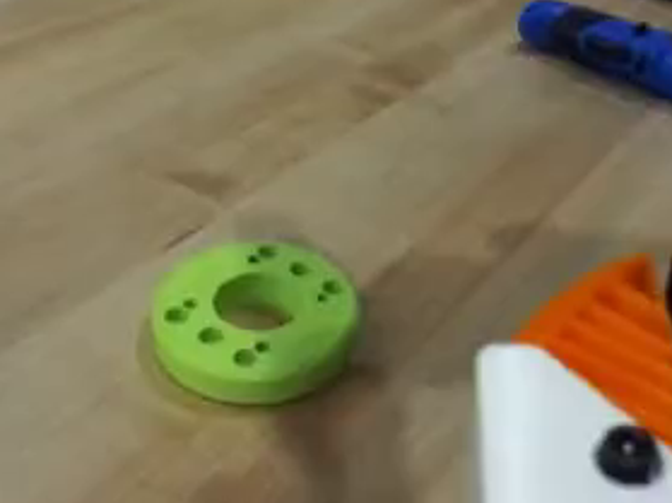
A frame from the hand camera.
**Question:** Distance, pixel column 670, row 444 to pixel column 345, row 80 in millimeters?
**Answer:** 503 millimetres

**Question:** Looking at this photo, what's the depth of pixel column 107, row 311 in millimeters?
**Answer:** 408 millimetres

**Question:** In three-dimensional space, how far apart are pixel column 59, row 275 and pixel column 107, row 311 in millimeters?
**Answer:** 35 millimetres

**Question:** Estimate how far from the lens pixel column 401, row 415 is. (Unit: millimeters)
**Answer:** 367 millimetres

